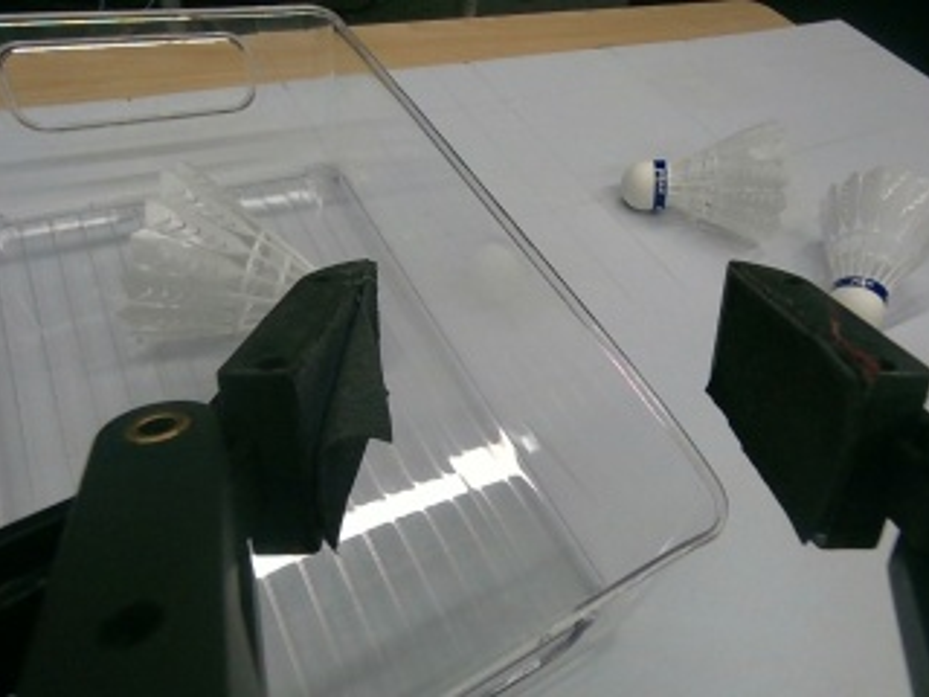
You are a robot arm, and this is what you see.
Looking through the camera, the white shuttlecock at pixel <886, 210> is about 30.0 cm away.
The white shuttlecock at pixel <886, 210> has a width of 5.6 cm.
